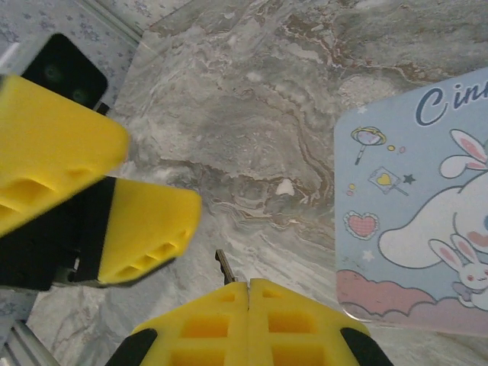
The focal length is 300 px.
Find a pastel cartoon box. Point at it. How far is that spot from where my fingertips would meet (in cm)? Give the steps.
Where the fingertips would meet: pixel (248, 296), depth ≈ 9.3 cm
Pastel cartoon box: pixel (412, 149), depth ≈ 16.2 cm
Forward = object depth - fingertip depth = 16.2 - 9.3 = 6.9 cm
Right of the fingertips ≈ 9.1 cm
Down from the fingertips ≈ -5.4 cm
Distance = √(forward² + right² + down²) = √(6.9² + 9.1² + (-5.4)²) = 12.6 cm
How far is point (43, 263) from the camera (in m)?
0.142
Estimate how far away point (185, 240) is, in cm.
14.9
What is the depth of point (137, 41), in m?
0.788
